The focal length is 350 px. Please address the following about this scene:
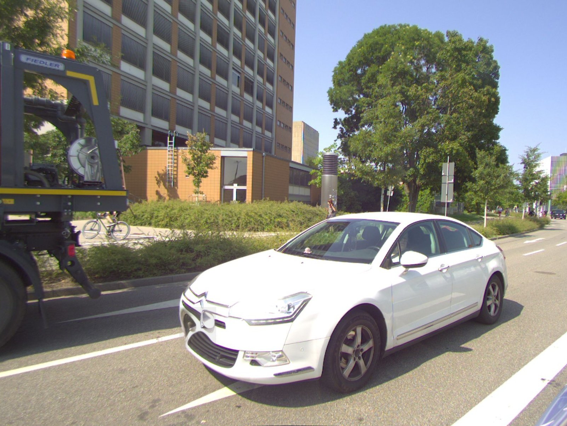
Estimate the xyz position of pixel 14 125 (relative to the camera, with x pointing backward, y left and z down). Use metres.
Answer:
(-5.41, 4.03, -1.25)

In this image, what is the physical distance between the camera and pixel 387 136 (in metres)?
13.0

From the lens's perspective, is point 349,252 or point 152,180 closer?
point 349,252

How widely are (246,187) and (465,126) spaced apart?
1929cm

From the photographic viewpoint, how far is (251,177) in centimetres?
2526

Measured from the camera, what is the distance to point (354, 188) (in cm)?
4442

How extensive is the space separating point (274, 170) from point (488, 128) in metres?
18.8

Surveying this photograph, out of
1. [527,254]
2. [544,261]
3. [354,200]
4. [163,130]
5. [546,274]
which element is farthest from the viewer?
[354,200]

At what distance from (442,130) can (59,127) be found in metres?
30.9

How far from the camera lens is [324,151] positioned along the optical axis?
2466 centimetres

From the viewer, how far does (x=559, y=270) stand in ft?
28.8

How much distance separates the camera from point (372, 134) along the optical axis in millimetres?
12928

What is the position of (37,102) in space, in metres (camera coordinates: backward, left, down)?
(-5.21, 3.56, -1.54)

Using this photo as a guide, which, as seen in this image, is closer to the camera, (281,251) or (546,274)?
(281,251)

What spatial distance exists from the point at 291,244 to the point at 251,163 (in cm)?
2134

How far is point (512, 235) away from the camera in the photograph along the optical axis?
21377 millimetres

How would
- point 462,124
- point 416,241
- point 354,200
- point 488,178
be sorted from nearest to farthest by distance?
point 416,241
point 488,178
point 462,124
point 354,200

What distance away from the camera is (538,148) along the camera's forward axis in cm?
2865

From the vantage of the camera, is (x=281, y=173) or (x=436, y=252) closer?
(x=436, y=252)

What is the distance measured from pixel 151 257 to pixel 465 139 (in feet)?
114

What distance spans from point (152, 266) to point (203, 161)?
13.2m

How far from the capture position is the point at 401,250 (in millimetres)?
4091

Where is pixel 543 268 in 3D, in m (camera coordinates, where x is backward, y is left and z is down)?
(-8.96, -6.79, 1.41)
